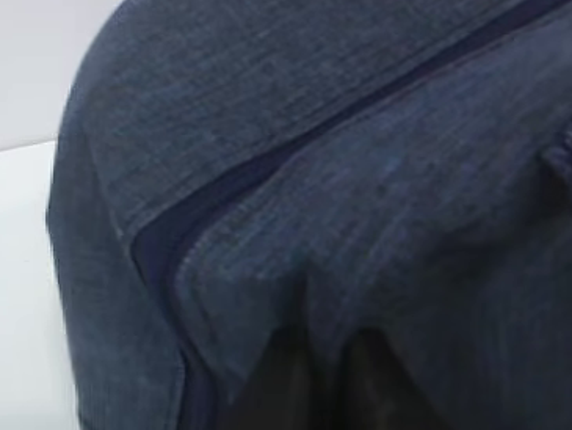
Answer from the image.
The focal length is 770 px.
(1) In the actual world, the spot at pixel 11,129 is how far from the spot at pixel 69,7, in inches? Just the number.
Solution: 3
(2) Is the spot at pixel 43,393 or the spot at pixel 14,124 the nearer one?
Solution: spot at pixel 43,393
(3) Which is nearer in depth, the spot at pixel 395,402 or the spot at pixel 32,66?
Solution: spot at pixel 395,402
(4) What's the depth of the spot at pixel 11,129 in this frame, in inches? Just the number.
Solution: 18
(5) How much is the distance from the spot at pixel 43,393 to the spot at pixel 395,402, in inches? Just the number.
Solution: 9
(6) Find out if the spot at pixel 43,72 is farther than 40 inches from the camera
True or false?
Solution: False
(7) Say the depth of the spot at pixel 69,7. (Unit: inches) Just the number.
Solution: 17
